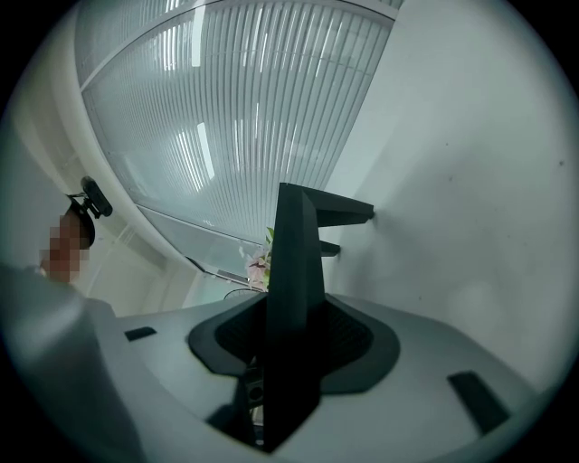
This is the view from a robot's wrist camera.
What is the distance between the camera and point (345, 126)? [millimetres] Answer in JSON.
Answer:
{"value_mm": 310}
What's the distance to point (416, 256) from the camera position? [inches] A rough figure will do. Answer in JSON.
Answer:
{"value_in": 3}
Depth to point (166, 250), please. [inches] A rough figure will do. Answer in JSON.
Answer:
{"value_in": 71}
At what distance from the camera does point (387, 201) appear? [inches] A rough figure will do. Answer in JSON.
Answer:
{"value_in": 5}
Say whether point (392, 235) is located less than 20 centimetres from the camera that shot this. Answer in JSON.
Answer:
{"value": true}
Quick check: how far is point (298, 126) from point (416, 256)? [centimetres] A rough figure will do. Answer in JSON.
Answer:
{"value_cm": 41}
